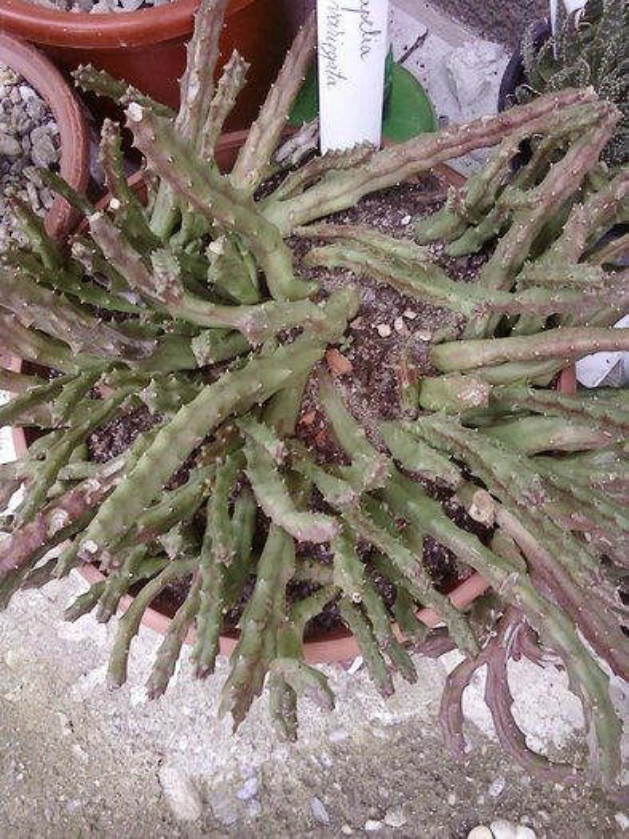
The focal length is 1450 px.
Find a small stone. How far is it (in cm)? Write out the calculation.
Pixel: (181, 795)
Edges: (165, 766), (195, 820)
Size in the image = sqrt((195 - 165)^2 + (820 - 766)^2) = 62 px
True size: about 2.9 cm
Distance from the camera = focal length * true size / size in the image = 1450 * 2.9 / 62 = 67.8 cm
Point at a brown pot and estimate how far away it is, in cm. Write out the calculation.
Pixel: (324, 640)
Edges: (224, 136), (310, 659)
Size in the image = sqrt((310 - 224)^2 + (659 - 136)^2) = 530 px
True size: about 21.1 cm
Distance from the camera = focal length * true size / size in the image = 1450 * 21.1 / 530 = 57.7 cm
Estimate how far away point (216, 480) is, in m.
0.540
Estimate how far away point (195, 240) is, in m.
0.588
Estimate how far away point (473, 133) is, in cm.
54.8
